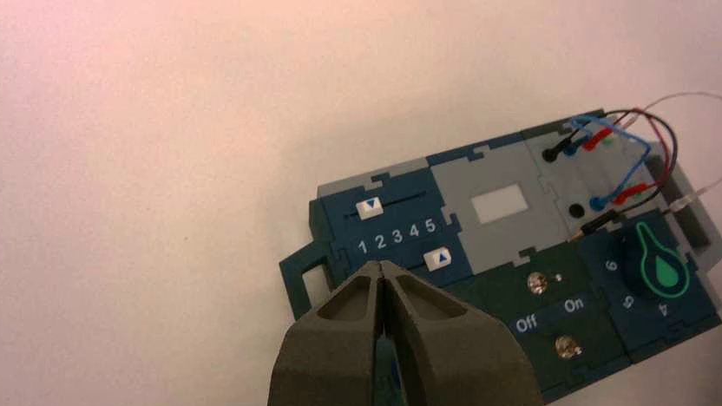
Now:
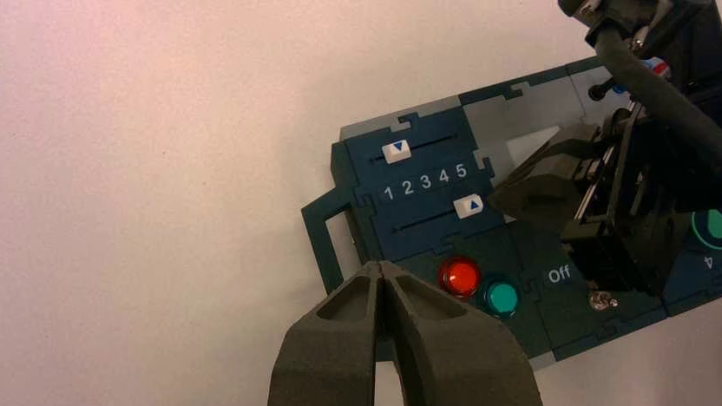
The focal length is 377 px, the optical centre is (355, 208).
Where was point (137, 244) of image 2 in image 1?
[115, 299]
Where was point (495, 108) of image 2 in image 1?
[459, 169]
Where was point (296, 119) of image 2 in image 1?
[277, 177]
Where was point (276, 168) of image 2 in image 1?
[257, 224]
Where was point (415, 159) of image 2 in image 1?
[387, 215]
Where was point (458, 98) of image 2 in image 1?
[426, 160]
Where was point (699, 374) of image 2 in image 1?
out of view
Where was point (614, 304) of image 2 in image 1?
[579, 352]
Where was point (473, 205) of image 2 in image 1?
[441, 257]
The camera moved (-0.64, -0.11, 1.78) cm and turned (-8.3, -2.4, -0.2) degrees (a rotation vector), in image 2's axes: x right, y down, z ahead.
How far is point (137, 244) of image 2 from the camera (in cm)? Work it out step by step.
Same point in image 1: (115, 299)
Lens distortion: small
With the camera's turn undone = (115, 299) rotated by (8.3, 2.4, 0.2) degrees = (142, 240)
Parallax in x = 142 - 137 = 5 px, too small to triangulate
Estimated depth ≈ 34.5 cm
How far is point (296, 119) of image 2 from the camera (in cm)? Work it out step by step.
Same point in image 1: (277, 177)
Lens distortion: small
With the camera's turn undone = (277, 177) rotated by (8.3, 2.4, 0.2) degrees = (292, 121)
Parallax in x = 292 - 296 = -4 px, too small to triangulate
Estimated depth ≈ 37.3 cm
